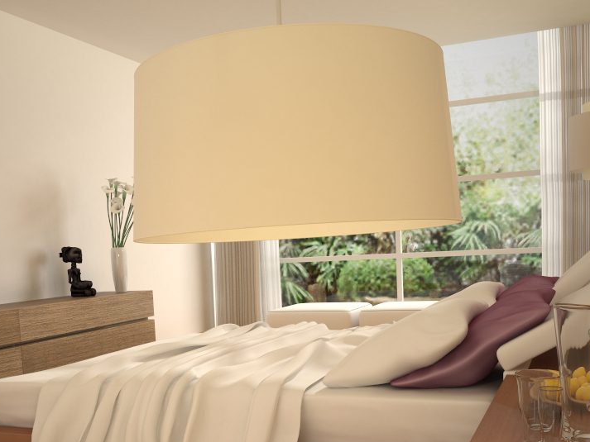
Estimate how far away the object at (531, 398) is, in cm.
179.2
